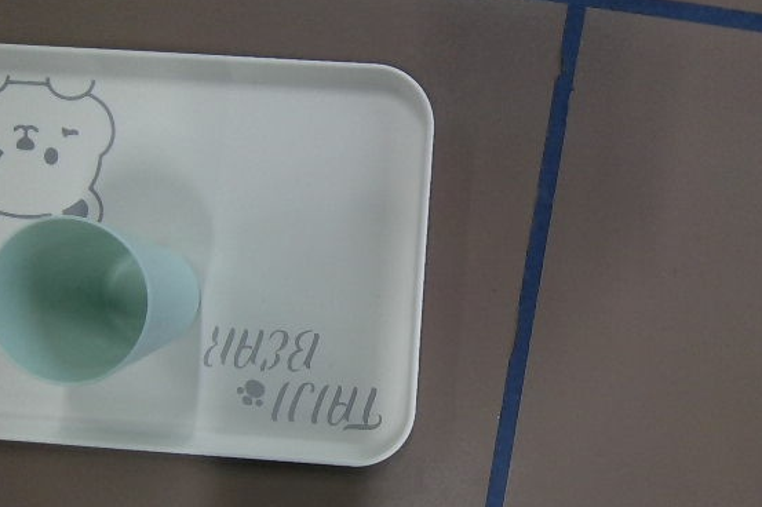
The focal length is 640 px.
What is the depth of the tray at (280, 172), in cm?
36.1
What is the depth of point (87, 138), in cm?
36.2
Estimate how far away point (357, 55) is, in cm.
35.7
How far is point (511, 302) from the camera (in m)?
0.362
